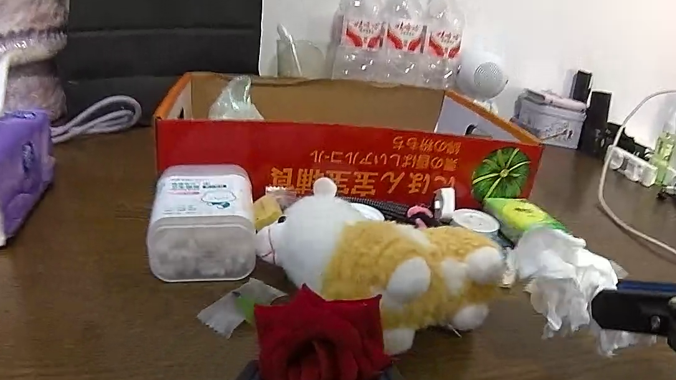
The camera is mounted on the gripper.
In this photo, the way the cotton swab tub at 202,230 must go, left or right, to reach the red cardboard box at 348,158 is right.
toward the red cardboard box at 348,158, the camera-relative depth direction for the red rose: farther
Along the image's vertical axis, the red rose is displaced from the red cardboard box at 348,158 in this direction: down.
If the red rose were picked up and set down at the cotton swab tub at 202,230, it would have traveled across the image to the left.
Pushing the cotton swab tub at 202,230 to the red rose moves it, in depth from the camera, closer
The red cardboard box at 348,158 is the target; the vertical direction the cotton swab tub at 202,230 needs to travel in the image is up.
